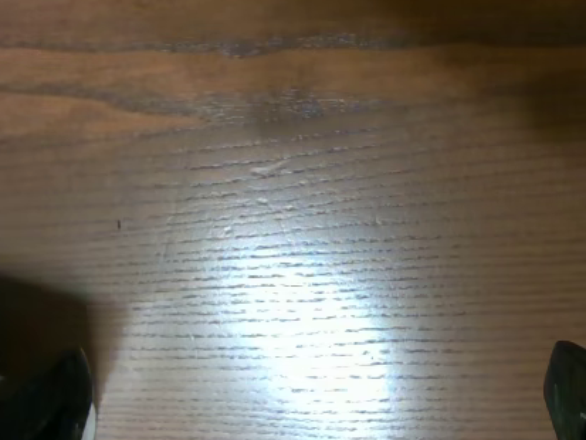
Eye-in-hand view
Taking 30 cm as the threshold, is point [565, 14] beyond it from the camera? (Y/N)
N.
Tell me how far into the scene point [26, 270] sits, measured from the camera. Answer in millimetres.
About 186 mm.
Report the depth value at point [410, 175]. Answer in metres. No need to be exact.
0.15 m, roughly.
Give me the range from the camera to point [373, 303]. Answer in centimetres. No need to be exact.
It's about 17 cm away.
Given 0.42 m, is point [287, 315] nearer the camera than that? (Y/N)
Y.
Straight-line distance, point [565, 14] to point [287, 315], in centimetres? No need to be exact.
13 cm
